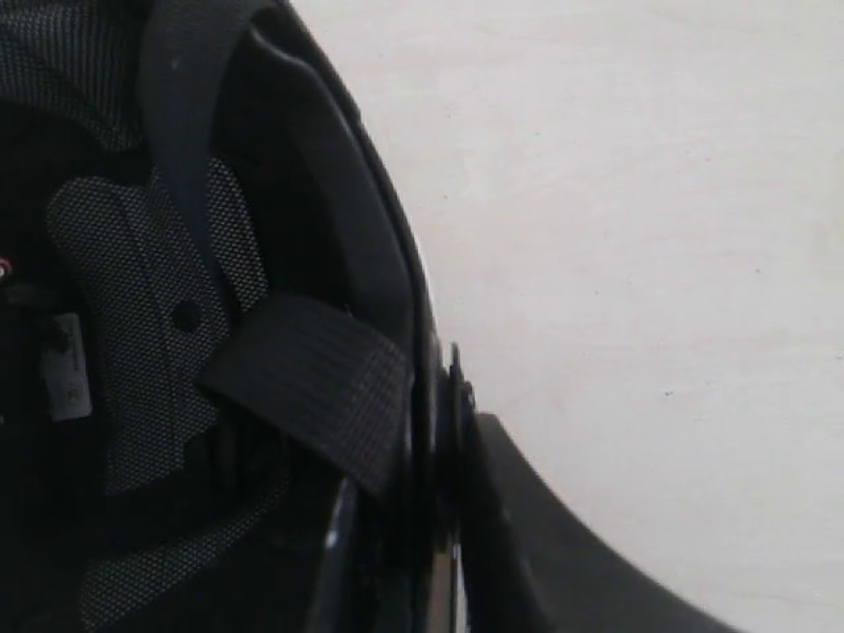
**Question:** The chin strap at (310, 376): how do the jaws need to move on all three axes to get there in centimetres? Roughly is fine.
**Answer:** The move is 2 cm to the left, 2 cm up and 1 cm back.

